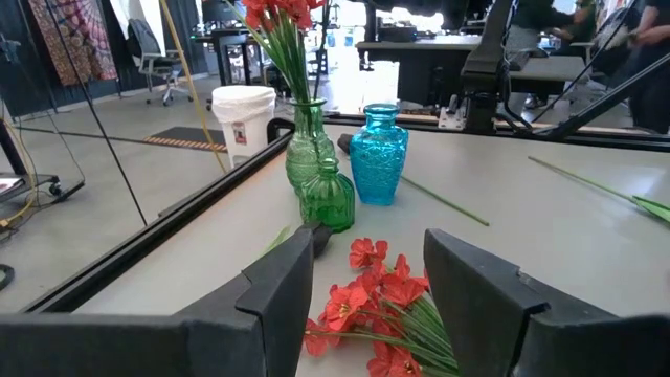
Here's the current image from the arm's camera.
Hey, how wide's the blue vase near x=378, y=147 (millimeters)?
Approx. 71 millimeters
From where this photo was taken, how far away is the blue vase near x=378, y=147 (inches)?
Approx. 16.6 inches
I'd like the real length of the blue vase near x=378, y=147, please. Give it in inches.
Approx. 5.3 inches
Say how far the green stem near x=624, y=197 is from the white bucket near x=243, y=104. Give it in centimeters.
Approx. 194.5 centimeters
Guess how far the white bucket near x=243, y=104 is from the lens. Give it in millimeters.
Approx. 2063 millimeters
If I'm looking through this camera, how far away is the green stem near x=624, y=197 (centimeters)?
Approx. 46.9 centimeters
